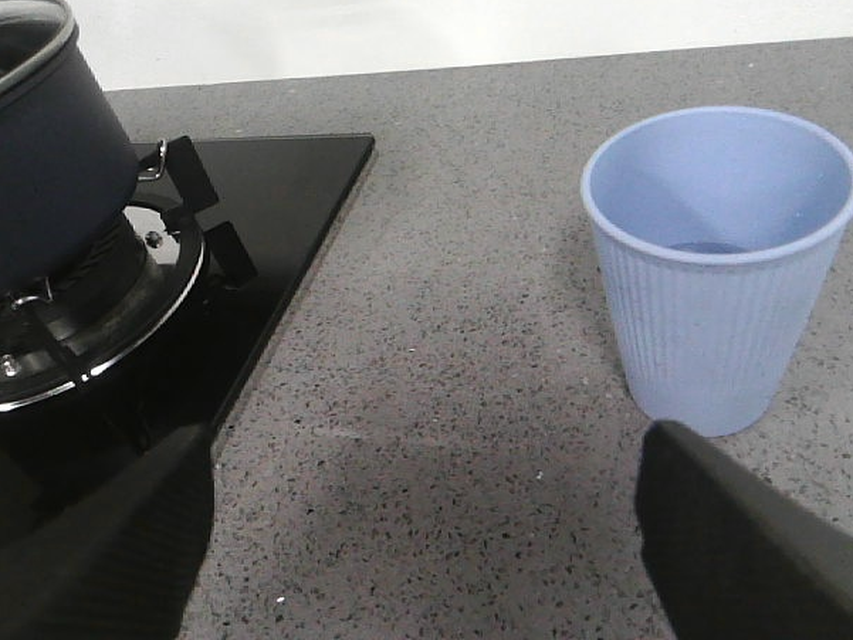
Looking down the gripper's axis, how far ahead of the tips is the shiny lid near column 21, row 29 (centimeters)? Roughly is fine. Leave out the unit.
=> 27
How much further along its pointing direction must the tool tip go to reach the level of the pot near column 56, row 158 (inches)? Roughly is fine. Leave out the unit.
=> 9
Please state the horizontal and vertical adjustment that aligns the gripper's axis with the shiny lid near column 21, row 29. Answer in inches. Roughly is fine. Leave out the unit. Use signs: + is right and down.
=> -8, -3
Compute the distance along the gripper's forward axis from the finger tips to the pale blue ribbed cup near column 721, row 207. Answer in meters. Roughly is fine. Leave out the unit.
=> 0.16
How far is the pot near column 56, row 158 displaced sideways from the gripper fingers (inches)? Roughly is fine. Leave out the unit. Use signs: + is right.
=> -7
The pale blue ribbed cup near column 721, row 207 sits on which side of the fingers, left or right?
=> right
